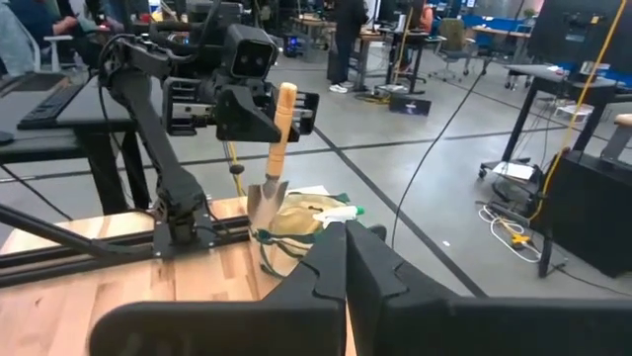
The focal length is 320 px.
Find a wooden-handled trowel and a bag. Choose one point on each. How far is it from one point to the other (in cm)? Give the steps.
Wooden-handled trowel: at (267, 194), depth ≈ 35.1 cm
Bag: at (286, 241), depth ≈ 58.8 cm
Difference in the image plane ≈ 9.8 cm
Depth difference = 58.8 − 35.1 = 23.7 cm
Straight-line distance = √(difference in the image plane² + depth difference²) = √(9.8² + 23.7²) = 25.6 cm
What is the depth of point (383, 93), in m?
4.896
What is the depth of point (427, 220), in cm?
235.0
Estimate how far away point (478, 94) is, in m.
5.673
